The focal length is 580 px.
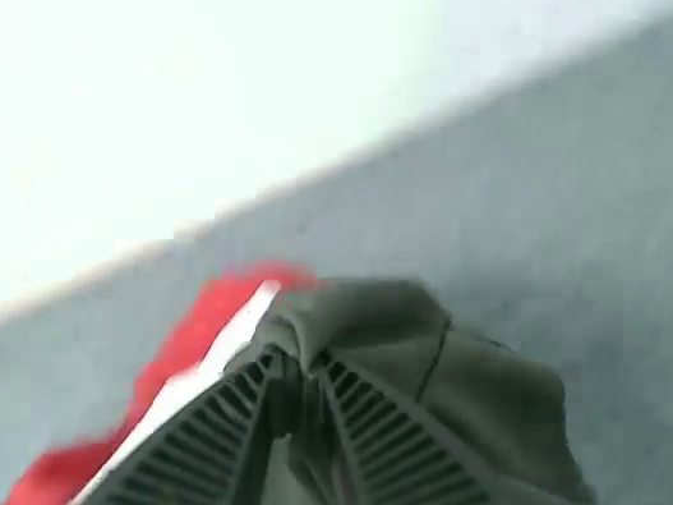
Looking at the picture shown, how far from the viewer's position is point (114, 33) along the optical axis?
1.280ft

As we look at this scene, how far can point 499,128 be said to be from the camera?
44.6 cm

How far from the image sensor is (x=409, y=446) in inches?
3.75

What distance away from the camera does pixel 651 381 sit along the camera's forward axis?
12.60 inches

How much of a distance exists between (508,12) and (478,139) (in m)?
0.101

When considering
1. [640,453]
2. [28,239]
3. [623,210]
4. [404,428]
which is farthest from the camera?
[28,239]

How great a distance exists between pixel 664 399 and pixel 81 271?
1.567 feet

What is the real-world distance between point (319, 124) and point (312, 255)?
114 mm

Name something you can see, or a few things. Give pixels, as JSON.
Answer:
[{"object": "crumpled dark olive shirt", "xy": [439, 376]}]

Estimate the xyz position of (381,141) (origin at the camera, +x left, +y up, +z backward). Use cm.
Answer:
(-3.8, 9.4, -48.7)

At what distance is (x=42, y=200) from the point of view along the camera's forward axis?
47.8 cm

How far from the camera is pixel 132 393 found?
0.444 metres

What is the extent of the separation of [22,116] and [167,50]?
11.9 centimetres

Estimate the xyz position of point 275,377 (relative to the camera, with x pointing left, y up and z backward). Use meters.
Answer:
(0.013, -0.026, -0.118)

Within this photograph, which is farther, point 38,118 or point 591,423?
point 38,118

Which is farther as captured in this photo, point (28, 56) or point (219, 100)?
point (219, 100)

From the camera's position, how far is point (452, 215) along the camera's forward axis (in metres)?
0.422

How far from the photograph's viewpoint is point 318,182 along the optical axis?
49.0 centimetres
